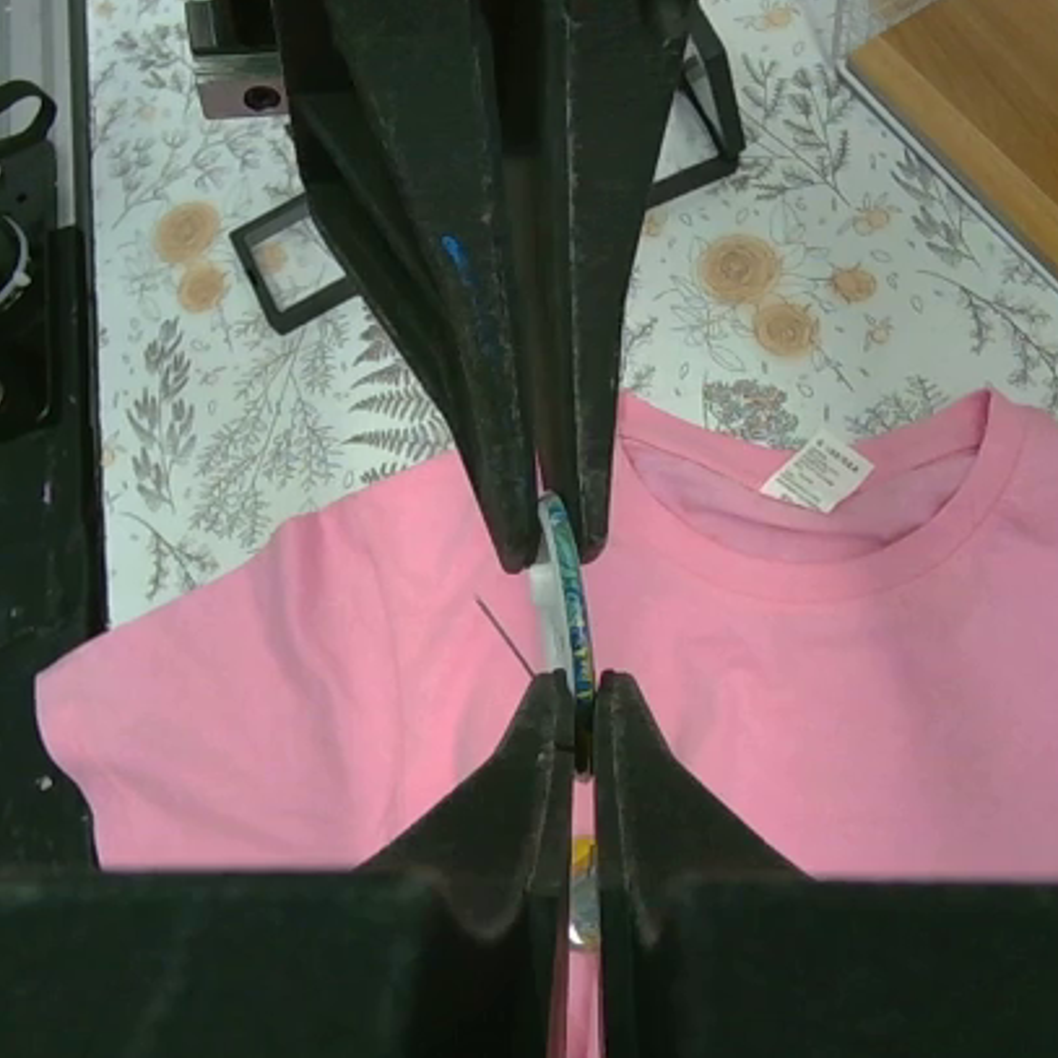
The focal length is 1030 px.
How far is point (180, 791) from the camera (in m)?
0.450
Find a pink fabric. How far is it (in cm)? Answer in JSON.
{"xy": [1056, 656], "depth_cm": 40.8}
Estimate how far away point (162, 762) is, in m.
0.455
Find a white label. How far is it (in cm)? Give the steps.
Pixel: (825, 474)
Endpoints: (796, 456), (839, 501)
Apparent span = √((839 - 796)² + (501 - 456)²) = 62 px
True span ≈ 2.8 cm
Distance from the camera = focal length · true span / apparent span = 1030 · 2.8 / 62 = 46.5 cm
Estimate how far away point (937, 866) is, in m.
0.392
